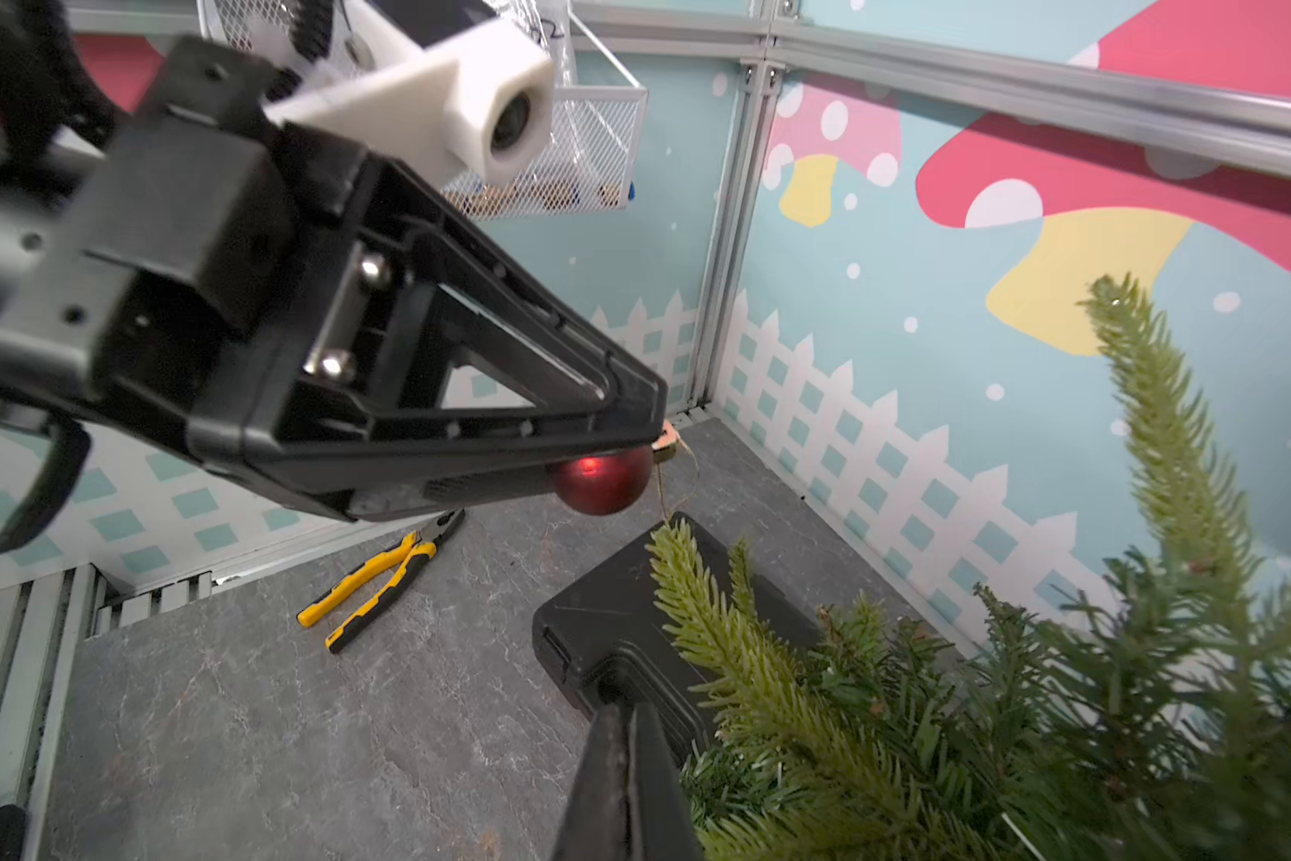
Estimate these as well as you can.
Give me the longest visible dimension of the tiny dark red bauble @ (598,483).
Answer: The physical length of the tiny dark red bauble @ (598,483) comes to roughly 2.4cm.
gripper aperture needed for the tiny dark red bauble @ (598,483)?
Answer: A gripper closing on the tiny dark red bauble @ (598,483) needs an opening of about 1.6cm.
